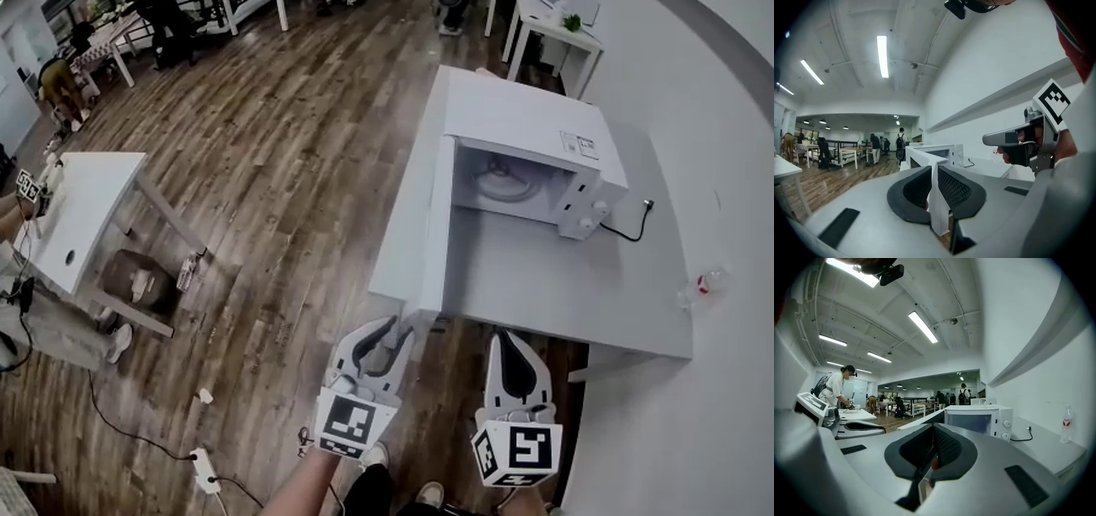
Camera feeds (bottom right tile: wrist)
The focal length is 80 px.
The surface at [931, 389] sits 197.0 in from the camera.
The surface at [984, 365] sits 97.2 in from the camera.
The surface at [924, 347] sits 130.3 in from the camera.
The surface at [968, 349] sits 112.0 in from the camera.
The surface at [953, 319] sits 57.1 in from the camera.
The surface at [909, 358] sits 172.7 in from the camera.
